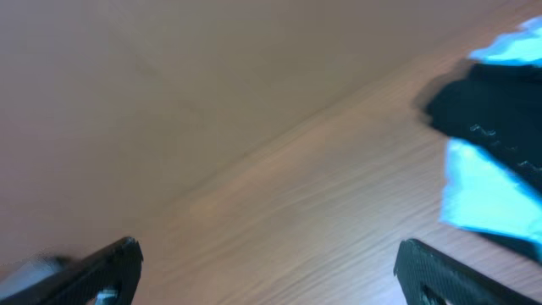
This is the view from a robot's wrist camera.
Find the real distance, not the image one, between point 371,213 and point 262,162. Roughly is fine. Write numbers in words.
ten inches

Find the real distance, not the image one, between point 449,129 and point 196,30. Roughly is fine. Write numbers in words.
sixteen inches

Find the real distance, not the image one, between point 24,235 and point 376,222. Roughly is fine. Write numbers in words.
twenty-nine inches

From the camera's point of view, how much farther is point 262,162 than point 449,129? Roughly is fine. Write numbers in words.
seven inches

Measured from the camera, is point 371,213 farther than point 91,286? Answer yes or no.
yes

From where the camera sits, does point 376,222 lie nearer than point 24,235? Answer yes or no.
yes

How far back from the lens is point 196,30? Roughly is fine. Write numbers in words.
fifteen inches

